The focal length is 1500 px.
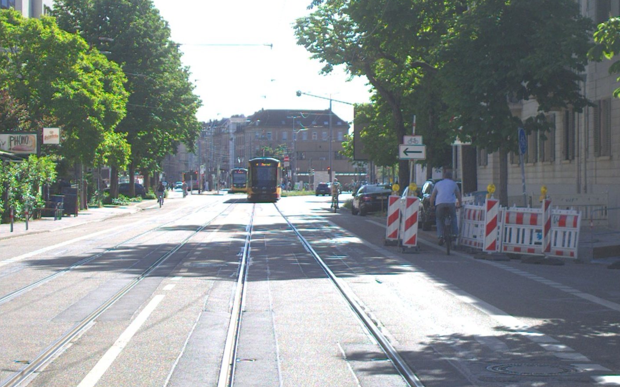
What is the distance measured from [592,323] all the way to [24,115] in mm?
55930

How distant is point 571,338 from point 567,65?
2064cm

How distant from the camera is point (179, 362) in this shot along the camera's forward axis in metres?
12.6

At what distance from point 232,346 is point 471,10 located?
29.7 meters

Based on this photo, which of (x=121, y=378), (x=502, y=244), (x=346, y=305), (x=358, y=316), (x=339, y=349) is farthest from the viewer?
(x=502, y=244)

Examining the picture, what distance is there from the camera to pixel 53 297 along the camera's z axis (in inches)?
769

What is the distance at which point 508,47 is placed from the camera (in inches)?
1447

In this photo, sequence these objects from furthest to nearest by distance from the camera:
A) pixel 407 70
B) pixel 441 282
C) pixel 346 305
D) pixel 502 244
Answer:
1. pixel 407 70
2. pixel 502 244
3. pixel 441 282
4. pixel 346 305

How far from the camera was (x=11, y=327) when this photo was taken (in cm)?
1579

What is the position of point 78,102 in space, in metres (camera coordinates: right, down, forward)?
(-11.53, -4.52, 74.77)

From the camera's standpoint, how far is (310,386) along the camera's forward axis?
11.3m

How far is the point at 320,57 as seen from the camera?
61.7m

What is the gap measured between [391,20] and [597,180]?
895 centimetres

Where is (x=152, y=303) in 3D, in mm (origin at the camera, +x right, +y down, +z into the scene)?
(-1974, 1369, 18805)

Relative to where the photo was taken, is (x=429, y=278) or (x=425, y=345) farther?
(x=429, y=278)

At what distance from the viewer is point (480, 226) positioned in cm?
3611

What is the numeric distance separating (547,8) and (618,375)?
2481 cm

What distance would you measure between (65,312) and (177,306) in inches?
58.6

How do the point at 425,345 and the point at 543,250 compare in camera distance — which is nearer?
the point at 425,345

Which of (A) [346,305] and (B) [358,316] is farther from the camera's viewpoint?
(A) [346,305]

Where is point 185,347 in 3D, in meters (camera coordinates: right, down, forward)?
(-1.14, 1.41, 13.79)

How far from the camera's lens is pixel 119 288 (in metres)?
21.1

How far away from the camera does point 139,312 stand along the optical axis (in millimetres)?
17355
